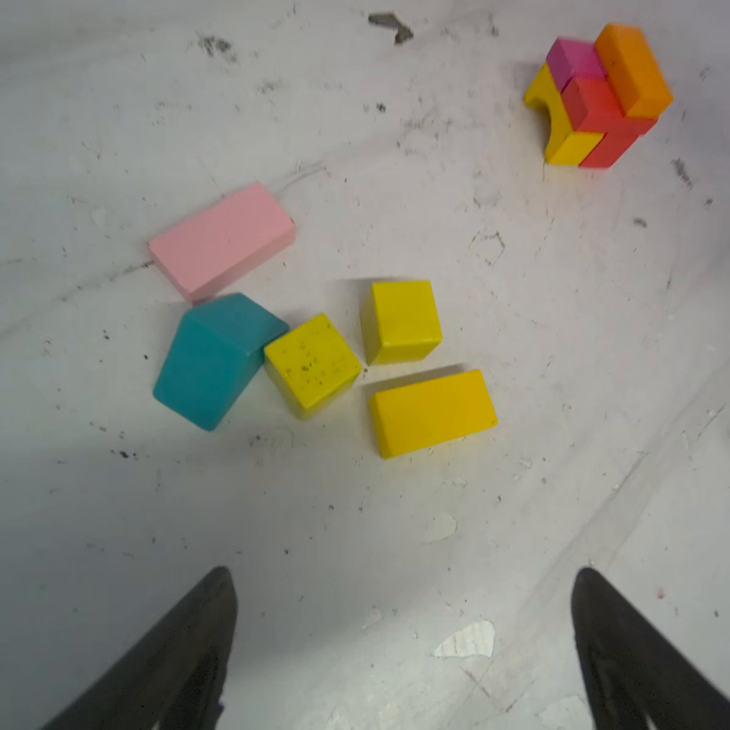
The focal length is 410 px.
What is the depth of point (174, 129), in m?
0.216
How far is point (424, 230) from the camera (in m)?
0.245
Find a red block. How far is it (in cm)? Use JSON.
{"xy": [591, 102], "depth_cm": 26.1}
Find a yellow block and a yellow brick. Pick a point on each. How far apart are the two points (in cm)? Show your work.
Yellow block: at (425, 414), depth ≈ 19.4 cm
Yellow brick: at (401, 317), depth ≈ 18.8 cm
Offset in the image plane ≈ 4.3 cm
Depth offset = 19.4 − 18.8 = 0.6 cm
Total distance = √(offset in the image plane² + depth offset²) = √(4.3² + 0.6²) = 4.3 cm
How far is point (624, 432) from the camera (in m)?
0.244
